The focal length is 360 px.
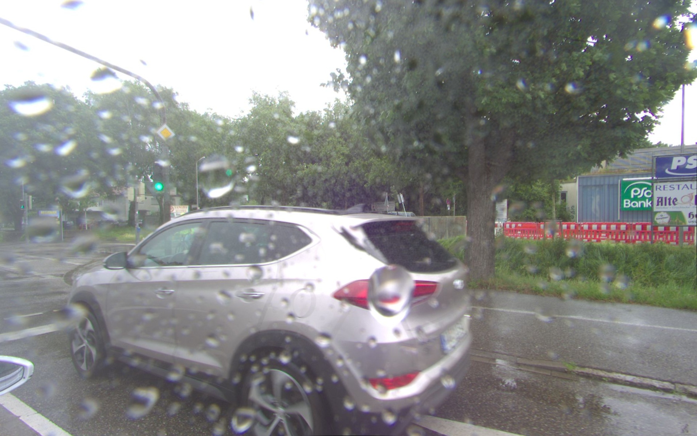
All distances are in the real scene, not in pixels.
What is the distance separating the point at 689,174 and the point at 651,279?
4174mm

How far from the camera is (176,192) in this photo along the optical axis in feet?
36.1

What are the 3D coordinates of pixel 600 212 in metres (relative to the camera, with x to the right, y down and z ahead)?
(18.05, -0.81, 25.58)

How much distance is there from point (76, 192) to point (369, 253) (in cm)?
4484

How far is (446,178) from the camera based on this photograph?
8675 mm

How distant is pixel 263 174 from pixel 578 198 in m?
48.6

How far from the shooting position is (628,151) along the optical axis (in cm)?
641

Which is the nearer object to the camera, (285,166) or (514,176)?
(514,176)

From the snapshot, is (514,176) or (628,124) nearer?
(628,124)

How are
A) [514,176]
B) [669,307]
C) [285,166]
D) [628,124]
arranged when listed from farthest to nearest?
[285,166] > [514,176] > [628,124] > [669,307]

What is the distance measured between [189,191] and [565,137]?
147 feet

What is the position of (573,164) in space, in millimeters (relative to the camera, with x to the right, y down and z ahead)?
(4247, -1090, 6735)

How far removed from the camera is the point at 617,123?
6555mm

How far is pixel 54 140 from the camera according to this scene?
33666 millimetres

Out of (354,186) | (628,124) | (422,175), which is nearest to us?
(628,124)

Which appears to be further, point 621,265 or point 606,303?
point 621,265

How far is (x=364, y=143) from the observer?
8501mm

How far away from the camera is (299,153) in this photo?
175ft

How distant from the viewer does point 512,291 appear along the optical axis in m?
7.05

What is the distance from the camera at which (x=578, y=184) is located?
86.0 ft

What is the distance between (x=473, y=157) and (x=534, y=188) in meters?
1.87

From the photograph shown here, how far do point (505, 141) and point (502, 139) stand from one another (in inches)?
3.7

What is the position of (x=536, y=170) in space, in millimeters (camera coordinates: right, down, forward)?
(3846, -1068, 7329)
